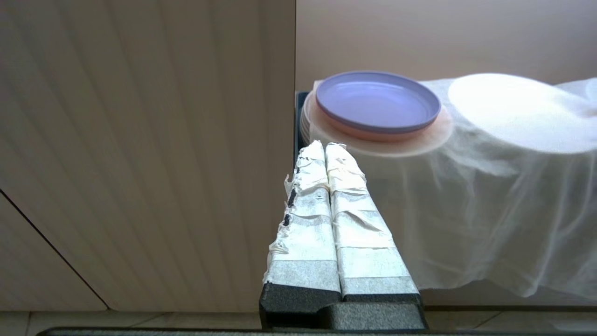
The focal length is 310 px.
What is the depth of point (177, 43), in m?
0.280
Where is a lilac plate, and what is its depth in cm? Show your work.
Location: (378, 101)
Opposite edges: (316, 96), (440, 108)
Apparent size = √((440 - 316)² + (108 - 96)²) = 125 px
Real size ≈ 19.5 cm
Distance from the camera = focal length × real size / apparent size = 310 × 19.5 / 125 = 48.4 cm
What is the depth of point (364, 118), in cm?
48.1
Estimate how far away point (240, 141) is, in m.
0.357
